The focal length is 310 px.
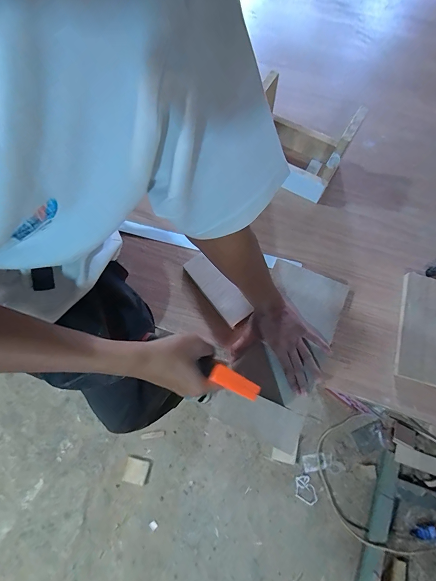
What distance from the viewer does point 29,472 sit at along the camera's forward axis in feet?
3.861

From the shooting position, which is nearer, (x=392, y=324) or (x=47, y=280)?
(x=47, y=280)

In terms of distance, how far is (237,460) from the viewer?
118.3 cm

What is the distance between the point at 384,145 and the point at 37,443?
153.1 cm

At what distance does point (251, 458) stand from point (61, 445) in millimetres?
737

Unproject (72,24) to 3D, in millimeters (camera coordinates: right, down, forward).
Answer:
(-59, -108, 127)

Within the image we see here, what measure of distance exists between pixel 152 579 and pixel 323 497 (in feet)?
2.161

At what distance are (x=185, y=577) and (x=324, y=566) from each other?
0.476 m

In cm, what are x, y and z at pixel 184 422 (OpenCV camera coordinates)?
(-13.6, 53.1, 124.3)

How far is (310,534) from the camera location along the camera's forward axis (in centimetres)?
109.0

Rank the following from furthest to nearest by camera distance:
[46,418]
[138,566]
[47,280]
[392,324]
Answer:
[46,418]
[138,566]
[392,324]
[47,280]

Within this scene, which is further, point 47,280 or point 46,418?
point 46,418

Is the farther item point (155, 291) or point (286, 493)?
point (286, 493)

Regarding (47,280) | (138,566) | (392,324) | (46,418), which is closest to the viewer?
(47,280)

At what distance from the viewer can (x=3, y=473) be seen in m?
1.178

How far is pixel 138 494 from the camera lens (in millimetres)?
1155

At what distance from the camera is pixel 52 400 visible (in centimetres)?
125.4

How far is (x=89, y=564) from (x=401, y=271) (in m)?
1.362

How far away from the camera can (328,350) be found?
0.574 metres

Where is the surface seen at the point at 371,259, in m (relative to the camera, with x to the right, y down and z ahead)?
(0.322, -0.066, 0.652)

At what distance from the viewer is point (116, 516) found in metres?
1.127

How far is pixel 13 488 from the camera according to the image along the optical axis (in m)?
1.159

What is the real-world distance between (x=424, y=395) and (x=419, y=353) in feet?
0.245
